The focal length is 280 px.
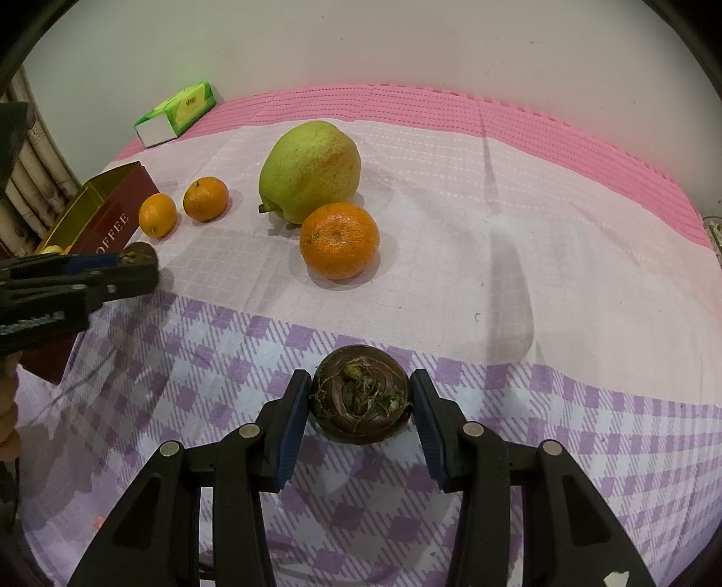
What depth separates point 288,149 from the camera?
134 millimetres

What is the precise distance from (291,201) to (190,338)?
0.099 metres

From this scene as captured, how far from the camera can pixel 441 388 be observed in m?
0.122

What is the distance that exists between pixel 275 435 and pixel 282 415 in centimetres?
1.0

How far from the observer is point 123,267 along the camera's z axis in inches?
4.48

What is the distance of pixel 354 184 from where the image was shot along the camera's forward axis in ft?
0.517

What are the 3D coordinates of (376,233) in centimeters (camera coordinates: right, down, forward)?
(0.9, -3.8, 14.0)

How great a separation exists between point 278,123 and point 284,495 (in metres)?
0.361

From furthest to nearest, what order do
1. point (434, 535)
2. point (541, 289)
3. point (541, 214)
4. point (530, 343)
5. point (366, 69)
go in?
point (366, 69)
point (541, 214)
point (541, 289)
point (530, 343)
point (434, 535)

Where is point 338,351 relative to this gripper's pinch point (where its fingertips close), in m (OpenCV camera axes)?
(-0.010, -0.018, -0.017)

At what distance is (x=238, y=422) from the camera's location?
0.119m

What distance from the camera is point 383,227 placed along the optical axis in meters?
0.172

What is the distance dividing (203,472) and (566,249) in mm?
232

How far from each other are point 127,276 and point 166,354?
0.053 m

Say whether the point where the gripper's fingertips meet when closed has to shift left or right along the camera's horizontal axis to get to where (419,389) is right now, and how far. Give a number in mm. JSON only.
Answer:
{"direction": "right", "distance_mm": 22}

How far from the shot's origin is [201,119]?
34.5 centimetres

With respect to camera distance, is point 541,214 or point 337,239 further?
point 541,214

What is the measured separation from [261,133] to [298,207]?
0.201m

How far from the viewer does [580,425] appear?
102 mm

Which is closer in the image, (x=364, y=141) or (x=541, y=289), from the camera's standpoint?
(x=541, y=289)

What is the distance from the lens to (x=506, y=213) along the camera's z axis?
0.173 m

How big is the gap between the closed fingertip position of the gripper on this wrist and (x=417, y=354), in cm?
3.0

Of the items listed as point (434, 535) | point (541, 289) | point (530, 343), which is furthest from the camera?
point (541, 289)

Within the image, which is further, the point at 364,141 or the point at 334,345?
the point at 364,141

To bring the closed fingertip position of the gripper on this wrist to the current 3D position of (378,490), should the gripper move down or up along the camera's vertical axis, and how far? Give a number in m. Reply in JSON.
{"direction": "down", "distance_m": 0.044}

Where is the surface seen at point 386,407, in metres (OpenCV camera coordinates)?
(0.010, 0.037, 0.097)

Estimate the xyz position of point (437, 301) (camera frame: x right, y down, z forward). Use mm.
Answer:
(42, -3, 144)
